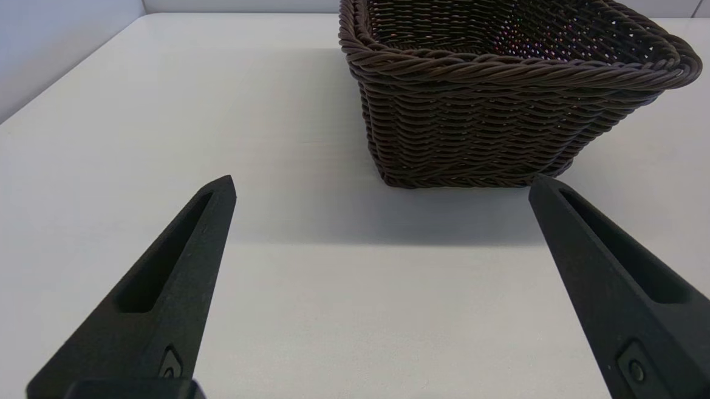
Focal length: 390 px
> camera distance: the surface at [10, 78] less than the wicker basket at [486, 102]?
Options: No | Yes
No
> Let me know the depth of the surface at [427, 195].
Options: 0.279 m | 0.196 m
0.279 m
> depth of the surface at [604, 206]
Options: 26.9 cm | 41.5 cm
26.9 cm
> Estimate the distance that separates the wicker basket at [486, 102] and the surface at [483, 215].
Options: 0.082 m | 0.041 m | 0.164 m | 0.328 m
0.082 m
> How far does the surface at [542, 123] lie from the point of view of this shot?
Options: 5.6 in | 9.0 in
9.0 in
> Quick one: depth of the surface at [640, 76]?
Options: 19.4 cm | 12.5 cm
19.4 cm
